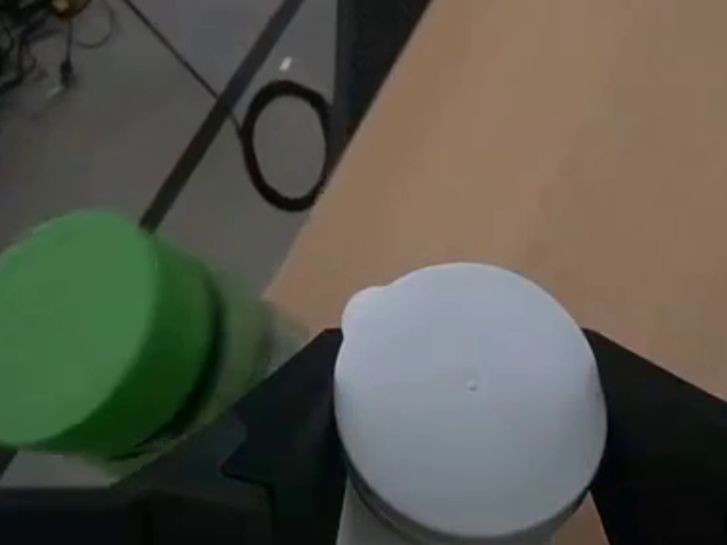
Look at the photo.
Figure out the depth difference between pixel (48, 329) and the closer white cap at (469, 405)
(Unit: mm) Digits only.
24
For my depth test, please say which of pixel (492, 380) and the green-lidded bottle at (75, 334) is the farther object.
green-lidded bottle at (75, 334)
Depth estimate for pixel (413, 309), please. (Unit: mm) Digits only.
93
Please report the distance between the lens and pixel (453, 332). (Unit: mm) Digits only.
90
